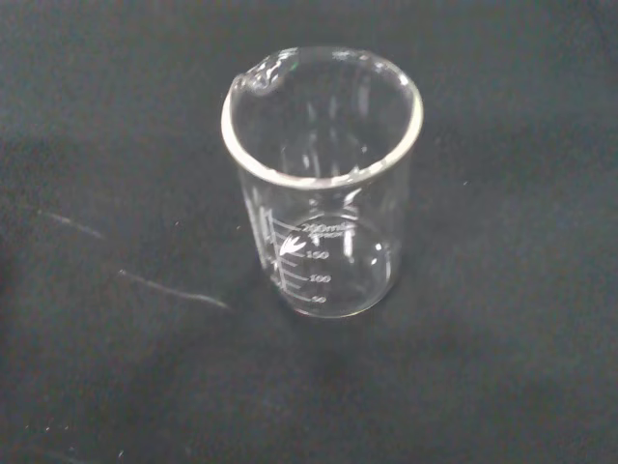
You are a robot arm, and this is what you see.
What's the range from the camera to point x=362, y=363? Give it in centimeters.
25 centimeters
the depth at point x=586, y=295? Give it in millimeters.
260 millimeters
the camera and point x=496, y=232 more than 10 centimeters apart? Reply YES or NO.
YES
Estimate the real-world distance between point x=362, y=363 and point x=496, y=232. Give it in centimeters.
9 centimeters
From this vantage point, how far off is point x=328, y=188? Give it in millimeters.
187 millimeters
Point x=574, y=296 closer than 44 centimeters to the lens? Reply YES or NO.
YES
